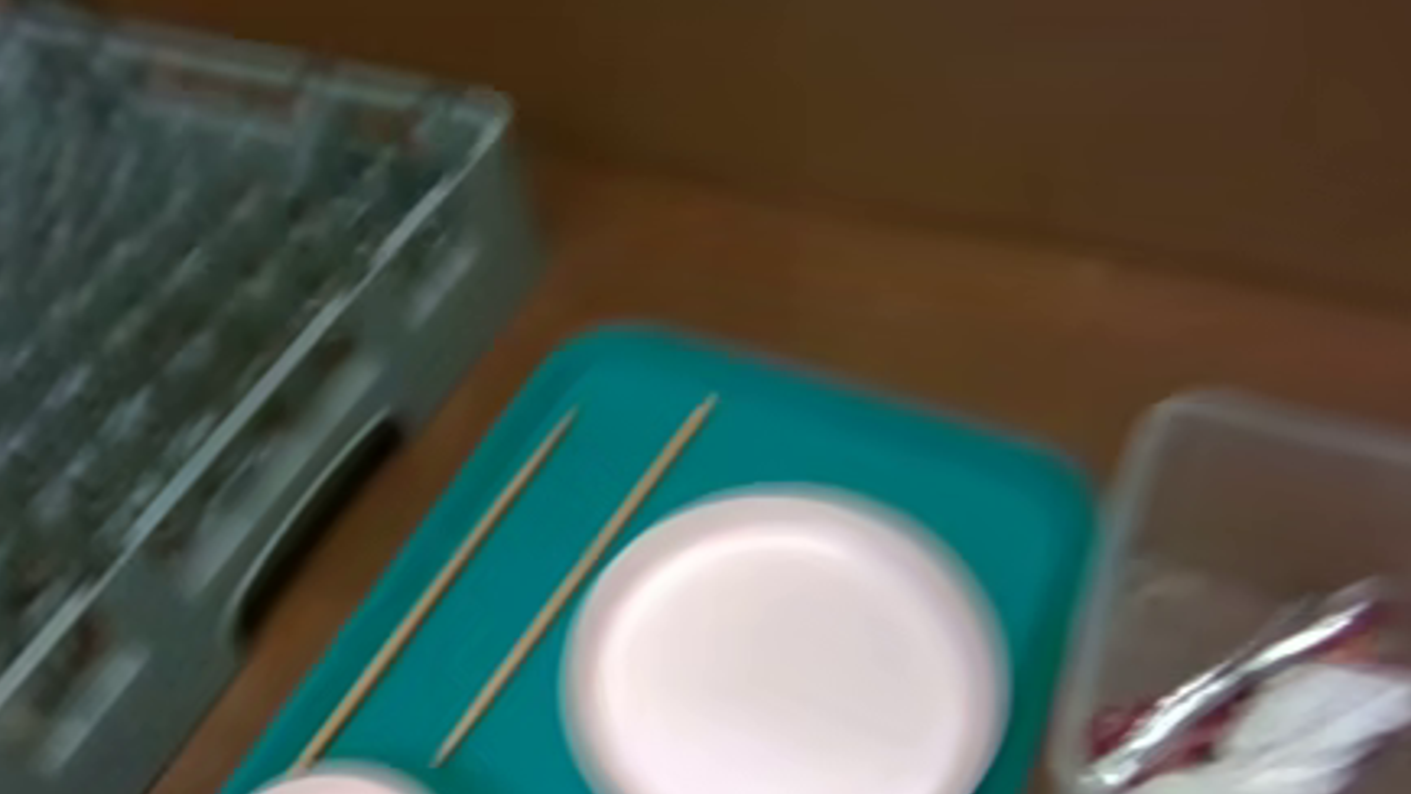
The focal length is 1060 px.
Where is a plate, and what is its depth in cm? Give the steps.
Position in the image: (781, 665)
Endpoints: (567, 684), (1006, 684)
Apparent size = 1006 - 567 = 439 px
Actual size ~ 18.7 cm
Distance from the camera = focal length * actual size / apparent size = 1060 * 18.7 / 439 = 45.2 cm
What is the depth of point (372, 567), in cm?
55.5
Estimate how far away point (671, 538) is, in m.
0.506
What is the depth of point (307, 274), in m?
0.664
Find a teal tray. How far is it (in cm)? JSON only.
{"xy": [798, 427], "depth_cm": 56.4}
